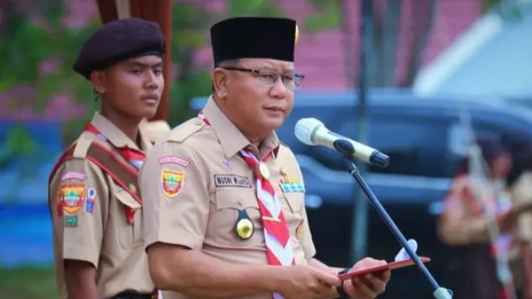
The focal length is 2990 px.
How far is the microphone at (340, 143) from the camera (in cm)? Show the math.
Opposite edges: (296, 122), (386, 166)
Actual span across the line of sight ≈ 30.2 cm
Apparent span = √((386 - 296)² + (166 - 122)²) = 100 px
Depth = focal length × actual span / apparent span = 2990 × 30.2 / 100 = 903.0 cm
